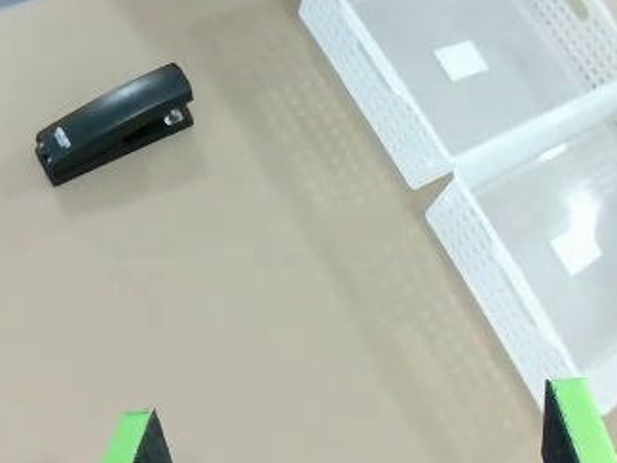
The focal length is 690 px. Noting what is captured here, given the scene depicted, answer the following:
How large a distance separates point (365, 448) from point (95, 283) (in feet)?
0.729

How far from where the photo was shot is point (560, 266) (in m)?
0.587

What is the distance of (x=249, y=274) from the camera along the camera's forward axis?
0.496m

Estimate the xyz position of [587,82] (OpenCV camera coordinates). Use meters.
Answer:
(0.295, -0.155, 0.675)

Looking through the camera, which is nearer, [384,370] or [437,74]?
[384,370]

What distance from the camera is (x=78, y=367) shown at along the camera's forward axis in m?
0.433

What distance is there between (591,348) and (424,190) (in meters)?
0.204

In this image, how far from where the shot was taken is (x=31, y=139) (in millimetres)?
478

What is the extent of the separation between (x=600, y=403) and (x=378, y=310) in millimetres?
184

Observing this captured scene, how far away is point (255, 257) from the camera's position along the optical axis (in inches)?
19.76

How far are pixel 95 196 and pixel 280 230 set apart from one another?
139 millimetres

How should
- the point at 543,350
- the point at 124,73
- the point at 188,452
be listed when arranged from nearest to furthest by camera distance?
1. the point at 188,452
2. the point at 543,350
3. the point at 124,73

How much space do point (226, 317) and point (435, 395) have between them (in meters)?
0.168

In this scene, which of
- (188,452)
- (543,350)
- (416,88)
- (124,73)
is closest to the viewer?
(188,452)

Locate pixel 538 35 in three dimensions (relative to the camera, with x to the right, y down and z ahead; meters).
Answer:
(0.247, -0.209, 0.691)

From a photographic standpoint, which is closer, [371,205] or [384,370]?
[384,370]

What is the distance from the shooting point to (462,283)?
21.61 inches

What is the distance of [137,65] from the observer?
52.9 cm

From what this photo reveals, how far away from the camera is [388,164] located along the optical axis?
57.0 cm

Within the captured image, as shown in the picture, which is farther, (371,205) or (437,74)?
(437,74)

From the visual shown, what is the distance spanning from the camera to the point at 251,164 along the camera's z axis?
20.84 inches

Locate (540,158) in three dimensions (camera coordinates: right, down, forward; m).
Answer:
(0.219, -0.068, 0.624)

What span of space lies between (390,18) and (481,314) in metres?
0.289
